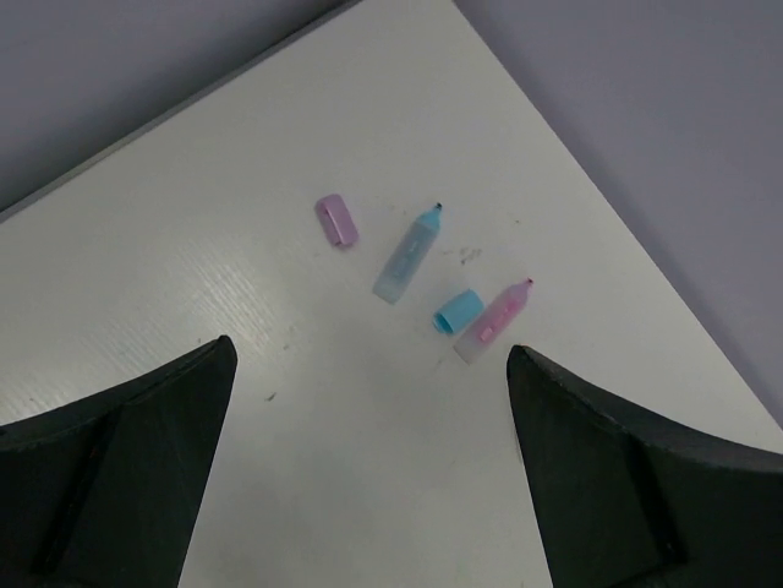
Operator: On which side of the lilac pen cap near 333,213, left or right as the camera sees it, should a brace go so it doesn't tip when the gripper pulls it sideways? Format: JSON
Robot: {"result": "right"}
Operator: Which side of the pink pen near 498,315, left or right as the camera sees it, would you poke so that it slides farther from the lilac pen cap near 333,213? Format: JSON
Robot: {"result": "left"}
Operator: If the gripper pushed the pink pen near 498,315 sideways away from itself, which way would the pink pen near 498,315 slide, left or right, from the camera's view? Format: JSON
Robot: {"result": "right"}
